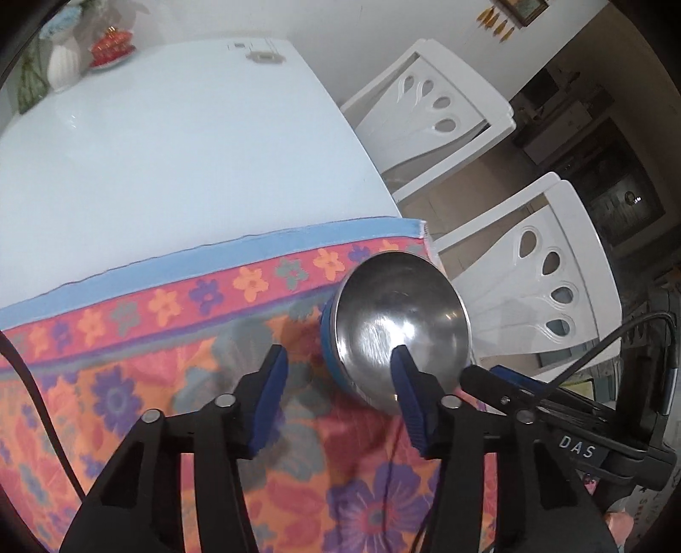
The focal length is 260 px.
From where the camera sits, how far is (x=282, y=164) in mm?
274

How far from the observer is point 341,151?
0.32m

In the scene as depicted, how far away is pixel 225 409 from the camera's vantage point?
7.2 centimetres

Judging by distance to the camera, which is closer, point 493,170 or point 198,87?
point 198,87

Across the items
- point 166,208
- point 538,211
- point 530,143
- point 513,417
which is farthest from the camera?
point 530,143

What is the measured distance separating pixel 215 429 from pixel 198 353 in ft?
0.42

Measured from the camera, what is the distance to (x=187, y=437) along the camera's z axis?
0.06 metres

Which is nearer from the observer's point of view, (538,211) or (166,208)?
(166,208)

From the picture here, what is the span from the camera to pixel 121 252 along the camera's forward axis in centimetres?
17.2

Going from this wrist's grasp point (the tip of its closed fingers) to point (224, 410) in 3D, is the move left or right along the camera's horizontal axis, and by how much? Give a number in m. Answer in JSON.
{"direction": "left", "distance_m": 0.036}

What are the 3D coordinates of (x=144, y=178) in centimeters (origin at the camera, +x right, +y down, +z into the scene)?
(-20.3, -11.1, 20.4)

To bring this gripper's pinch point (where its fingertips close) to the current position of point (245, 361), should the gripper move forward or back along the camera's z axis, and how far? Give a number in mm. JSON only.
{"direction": "forward", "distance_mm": 52}

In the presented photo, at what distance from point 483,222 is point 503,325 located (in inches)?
8.17

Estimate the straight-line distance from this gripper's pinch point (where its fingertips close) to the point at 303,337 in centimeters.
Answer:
8.0

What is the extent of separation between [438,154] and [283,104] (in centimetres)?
32.4

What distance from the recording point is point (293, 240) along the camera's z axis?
0.775 feet

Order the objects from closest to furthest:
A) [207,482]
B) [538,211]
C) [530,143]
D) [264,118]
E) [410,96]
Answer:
1. [207,482]
2. [264,118]
3. [538,211]
4. [410,96]
5. [530,143]

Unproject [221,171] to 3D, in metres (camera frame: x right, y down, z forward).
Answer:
(-0.124, -0.120, 0.241)

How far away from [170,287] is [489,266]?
51.4cm

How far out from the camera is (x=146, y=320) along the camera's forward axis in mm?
162

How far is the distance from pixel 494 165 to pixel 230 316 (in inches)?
131.74

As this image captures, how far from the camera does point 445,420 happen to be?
0.233ft

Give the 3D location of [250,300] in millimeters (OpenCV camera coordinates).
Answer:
(-70, 13, 201)

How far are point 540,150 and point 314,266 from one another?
17.097 feet

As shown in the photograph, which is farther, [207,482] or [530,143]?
[530,143]

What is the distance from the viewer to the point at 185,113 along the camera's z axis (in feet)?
0.83

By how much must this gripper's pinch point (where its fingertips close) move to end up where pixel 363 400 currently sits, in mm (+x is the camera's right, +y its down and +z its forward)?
(15, 34, 14)
